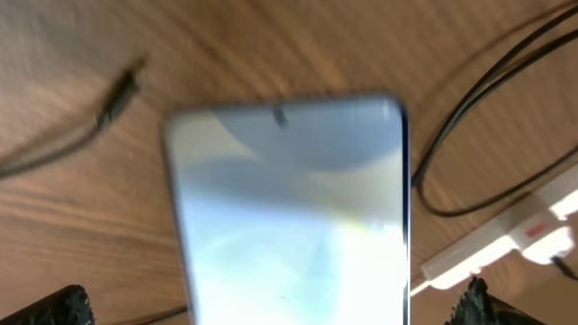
1. Tell me the sideways offset of the phone seen at [325, 291] relative to the end effector. Roughly is fine. Write numbers in words.
seventeen millimetres right
